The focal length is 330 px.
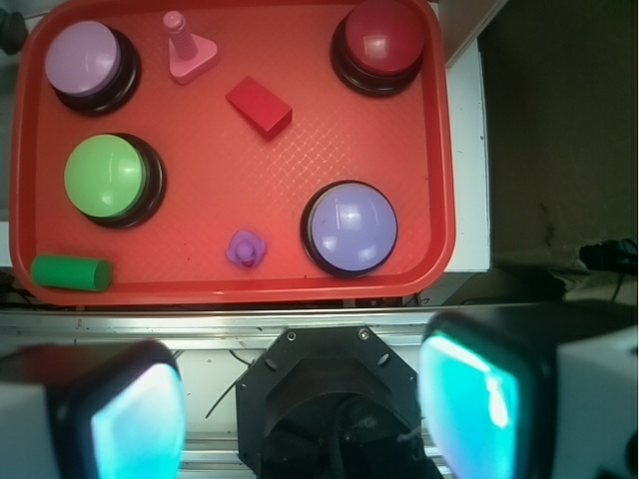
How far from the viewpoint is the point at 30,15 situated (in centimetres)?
29.8

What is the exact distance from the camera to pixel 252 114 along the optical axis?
281 millimetres

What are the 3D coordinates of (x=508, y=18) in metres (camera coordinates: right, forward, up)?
(0.205, 0.301, 0.225)

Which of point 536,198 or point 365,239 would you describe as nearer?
point 365,239

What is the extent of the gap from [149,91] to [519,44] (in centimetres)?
35.7

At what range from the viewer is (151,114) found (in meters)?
0.30

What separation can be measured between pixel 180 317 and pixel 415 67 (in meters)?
0.30

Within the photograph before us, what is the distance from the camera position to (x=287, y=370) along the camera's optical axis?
0.26 meters

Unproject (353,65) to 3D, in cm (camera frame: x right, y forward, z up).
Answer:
(4.4, 27.9, 15.5)

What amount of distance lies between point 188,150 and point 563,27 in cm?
34.1

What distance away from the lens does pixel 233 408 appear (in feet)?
0.94

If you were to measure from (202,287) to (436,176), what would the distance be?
0.23m

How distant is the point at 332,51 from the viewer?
0.30m

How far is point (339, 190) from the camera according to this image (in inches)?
10.51

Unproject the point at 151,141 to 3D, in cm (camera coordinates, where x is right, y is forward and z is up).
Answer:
(-13.9, 29.5, 9.4)

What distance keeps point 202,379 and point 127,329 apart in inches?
3.12

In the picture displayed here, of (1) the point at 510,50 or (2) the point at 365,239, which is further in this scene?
(1) the point at 510,50

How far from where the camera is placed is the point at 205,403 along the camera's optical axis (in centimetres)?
28.6

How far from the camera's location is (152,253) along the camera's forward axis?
0.29 metres

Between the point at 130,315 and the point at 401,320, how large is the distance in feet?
0.77

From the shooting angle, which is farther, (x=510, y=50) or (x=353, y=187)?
(x=510, y=50)
